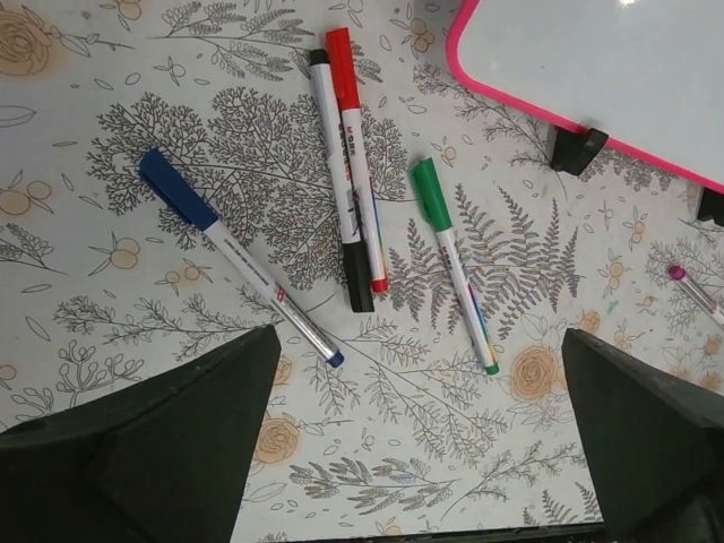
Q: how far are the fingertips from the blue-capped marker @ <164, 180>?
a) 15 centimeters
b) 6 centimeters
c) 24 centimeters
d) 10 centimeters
a) 15 centimeters
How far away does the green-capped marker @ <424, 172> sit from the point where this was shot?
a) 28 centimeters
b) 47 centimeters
a) 28 centimeters
